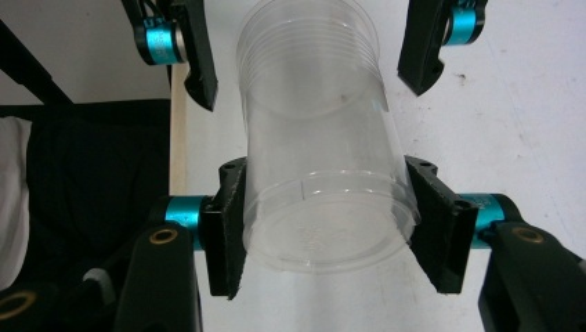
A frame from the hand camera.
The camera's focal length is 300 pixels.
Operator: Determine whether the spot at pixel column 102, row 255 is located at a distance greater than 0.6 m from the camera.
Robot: no
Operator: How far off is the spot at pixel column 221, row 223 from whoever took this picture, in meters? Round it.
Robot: 0.08 m
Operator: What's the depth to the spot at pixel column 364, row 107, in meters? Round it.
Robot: 0.09 m
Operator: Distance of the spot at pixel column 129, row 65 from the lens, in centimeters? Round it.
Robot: 96 cm
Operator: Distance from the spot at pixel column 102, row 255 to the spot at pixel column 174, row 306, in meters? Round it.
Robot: 0.39 m
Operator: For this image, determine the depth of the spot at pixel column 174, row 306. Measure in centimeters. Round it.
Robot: 5 cm
